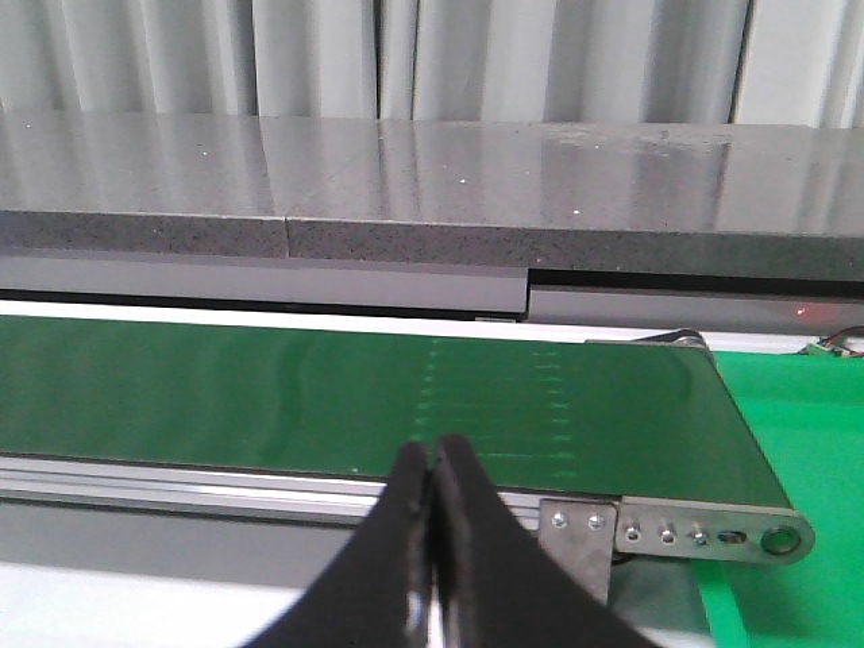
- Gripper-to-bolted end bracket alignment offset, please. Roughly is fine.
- 6 cm right, 13 cm down
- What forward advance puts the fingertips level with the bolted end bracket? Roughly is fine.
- 15 cm
